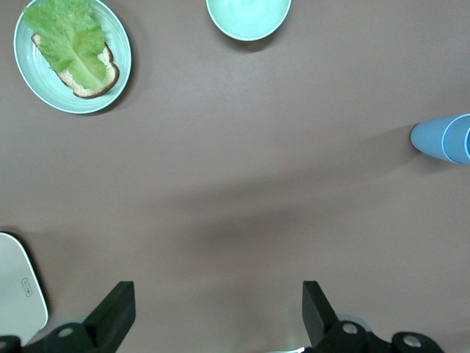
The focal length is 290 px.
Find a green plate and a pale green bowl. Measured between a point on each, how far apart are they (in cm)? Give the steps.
Green plate: pixel (33, 77), depth ~ 50.1 cm
Pale green bowl: pixel (249, 16), depth ~ 48.3 cm
Gap in the image plane ~ 39.5 cm
Depth gap = 50.1 - 48.3 = 1.8 cm
Distance = sqrt(gap in the image plane**2 + depth gap**2) = sqrt(39.5**2 + 1.8**2) = 39.5 cm
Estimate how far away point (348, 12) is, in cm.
49.2
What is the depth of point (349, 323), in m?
0.10
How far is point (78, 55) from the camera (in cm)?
47.4
